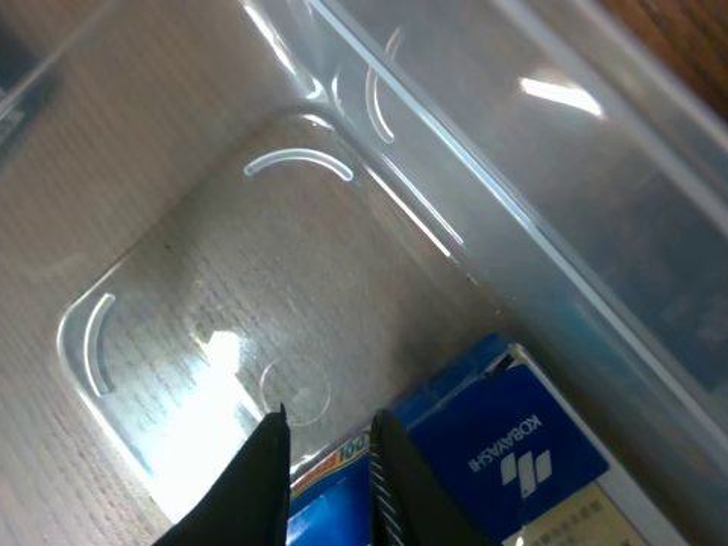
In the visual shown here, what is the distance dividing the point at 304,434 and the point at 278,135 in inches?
3.40

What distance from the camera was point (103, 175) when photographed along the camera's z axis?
0.479ft

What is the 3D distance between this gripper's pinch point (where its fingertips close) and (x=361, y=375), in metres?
0.045

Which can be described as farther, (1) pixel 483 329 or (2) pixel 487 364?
(1) pixel 483 329

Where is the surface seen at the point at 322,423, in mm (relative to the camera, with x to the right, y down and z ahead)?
(-12, 43, 139)

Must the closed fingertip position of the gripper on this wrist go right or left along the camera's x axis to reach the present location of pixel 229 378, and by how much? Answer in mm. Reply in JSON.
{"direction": "left", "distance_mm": 32}

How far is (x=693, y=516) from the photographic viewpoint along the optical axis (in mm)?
131

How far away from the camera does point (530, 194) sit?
0.445 ft

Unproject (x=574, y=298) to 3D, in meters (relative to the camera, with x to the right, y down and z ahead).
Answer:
(0.055, 0.007, 0.134)

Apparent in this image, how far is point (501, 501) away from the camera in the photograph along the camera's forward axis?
0.103m

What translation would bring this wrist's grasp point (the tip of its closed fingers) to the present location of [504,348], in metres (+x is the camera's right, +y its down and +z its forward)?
(0.037, -0.018, 0.015)

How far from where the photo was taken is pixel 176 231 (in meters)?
0.144

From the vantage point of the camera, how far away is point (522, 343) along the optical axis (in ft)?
0.443

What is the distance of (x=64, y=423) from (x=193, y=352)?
49mm

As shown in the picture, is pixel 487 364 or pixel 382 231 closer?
pixel 487 364

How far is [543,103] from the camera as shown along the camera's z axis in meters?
0.136

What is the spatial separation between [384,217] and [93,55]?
0.344ft

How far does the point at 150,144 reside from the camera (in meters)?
0.145

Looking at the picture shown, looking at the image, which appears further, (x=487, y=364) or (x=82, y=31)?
(x=82, y=31)

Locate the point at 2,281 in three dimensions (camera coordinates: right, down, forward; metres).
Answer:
(-0.116, 0.003, 0.148)

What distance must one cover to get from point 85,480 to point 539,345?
14.0 centimetres

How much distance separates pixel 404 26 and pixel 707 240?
9.8cm

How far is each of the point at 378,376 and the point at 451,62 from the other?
0.294 feet

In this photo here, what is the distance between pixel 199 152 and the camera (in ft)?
0.471

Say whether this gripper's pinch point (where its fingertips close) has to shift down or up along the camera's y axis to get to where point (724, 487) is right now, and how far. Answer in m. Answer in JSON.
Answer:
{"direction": "down", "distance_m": 0.020}
